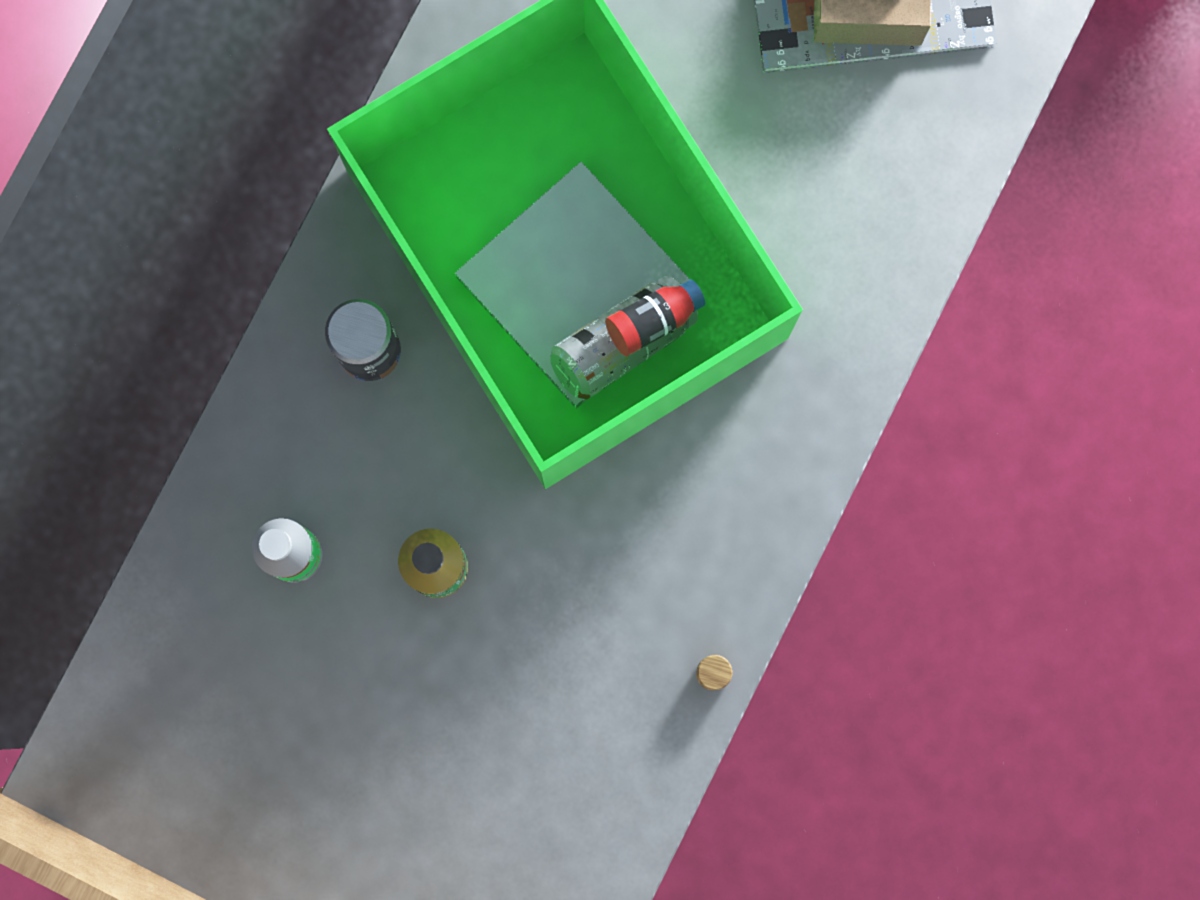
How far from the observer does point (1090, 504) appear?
10.679 feet

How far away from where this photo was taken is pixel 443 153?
2377mm

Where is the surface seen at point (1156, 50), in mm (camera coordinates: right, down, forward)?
(827, -593, 3335)

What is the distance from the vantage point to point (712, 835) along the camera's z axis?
125.93 inches

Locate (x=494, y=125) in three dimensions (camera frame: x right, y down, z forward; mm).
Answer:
(-112, -344, 2381)

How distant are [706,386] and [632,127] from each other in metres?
0.292

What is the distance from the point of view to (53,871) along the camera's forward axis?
205.5cm

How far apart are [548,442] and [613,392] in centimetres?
8.6

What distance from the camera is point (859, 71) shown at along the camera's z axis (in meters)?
2.391

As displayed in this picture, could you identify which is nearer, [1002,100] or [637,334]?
[637,334]

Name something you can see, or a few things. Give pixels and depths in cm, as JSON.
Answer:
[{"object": "can", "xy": [363, 339], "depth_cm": 223.3}]

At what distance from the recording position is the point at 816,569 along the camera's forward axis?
3.243 m

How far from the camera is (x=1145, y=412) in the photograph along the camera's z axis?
128.78 inches

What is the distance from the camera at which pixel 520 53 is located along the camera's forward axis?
7.633 ft

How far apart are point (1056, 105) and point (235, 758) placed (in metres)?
1.681

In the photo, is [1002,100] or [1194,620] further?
[1194,620]

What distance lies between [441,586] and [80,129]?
0.574 metres

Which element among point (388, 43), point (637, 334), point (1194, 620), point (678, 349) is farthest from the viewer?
point (1194, 620)
